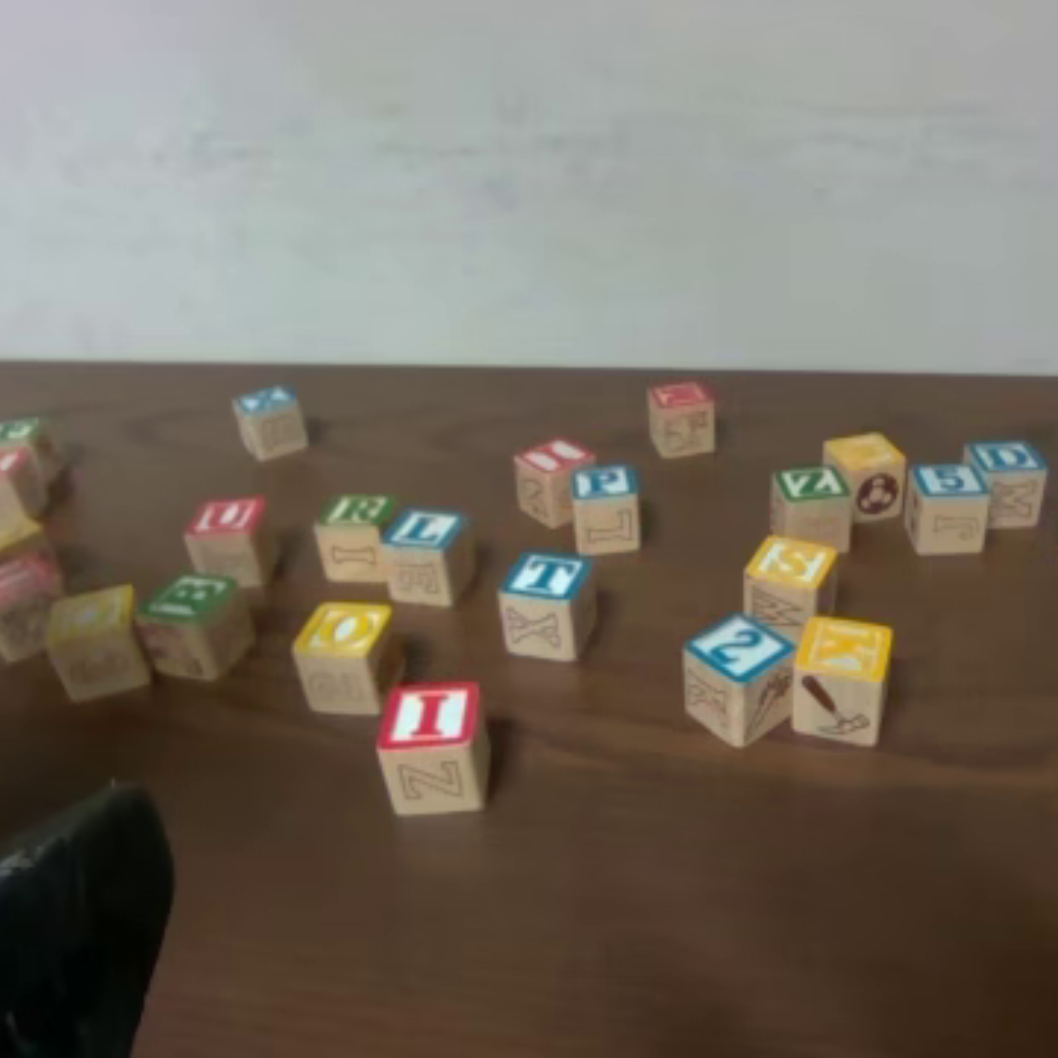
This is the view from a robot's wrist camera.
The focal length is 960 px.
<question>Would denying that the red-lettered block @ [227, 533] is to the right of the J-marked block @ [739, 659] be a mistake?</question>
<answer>no</answer>
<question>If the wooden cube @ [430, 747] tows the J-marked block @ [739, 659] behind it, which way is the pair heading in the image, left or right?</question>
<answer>left</answer>
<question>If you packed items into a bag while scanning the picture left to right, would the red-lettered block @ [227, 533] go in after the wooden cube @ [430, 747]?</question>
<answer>no</answer>
